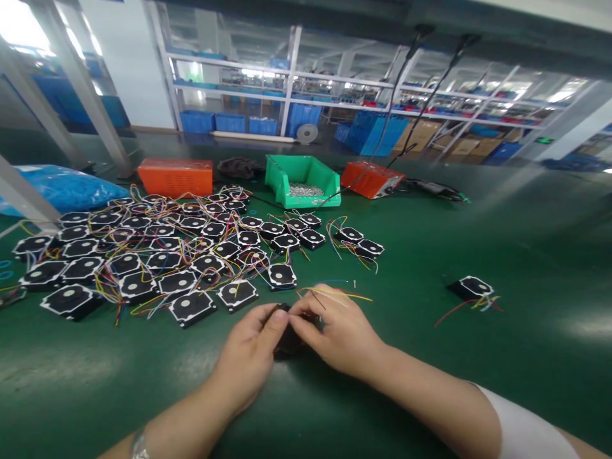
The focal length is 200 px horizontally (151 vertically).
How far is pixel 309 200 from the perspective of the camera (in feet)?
1.71

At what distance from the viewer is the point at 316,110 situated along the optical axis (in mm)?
4048

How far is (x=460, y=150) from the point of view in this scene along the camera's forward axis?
578.1cm

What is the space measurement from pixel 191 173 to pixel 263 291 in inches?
15.79

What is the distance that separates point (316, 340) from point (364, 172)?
644 mm

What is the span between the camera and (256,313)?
225 mm

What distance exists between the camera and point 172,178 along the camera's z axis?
45.1cm

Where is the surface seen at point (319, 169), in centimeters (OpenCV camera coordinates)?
(3.5, -23.7, 61.7)

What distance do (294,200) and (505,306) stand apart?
18.30 inches

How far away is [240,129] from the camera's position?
4019mm

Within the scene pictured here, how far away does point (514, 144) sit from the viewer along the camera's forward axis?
7.20 meters

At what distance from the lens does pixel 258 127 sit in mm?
4090

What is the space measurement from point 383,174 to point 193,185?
548 millimetres

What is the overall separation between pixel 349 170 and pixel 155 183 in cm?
57.9

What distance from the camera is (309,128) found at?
3.96 m

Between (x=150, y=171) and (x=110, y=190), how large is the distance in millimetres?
111

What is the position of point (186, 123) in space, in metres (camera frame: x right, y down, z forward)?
(-2.458, -2.911, 3.860)

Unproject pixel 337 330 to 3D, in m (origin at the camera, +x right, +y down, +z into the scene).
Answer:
(0.026, 0.119, 0.185)
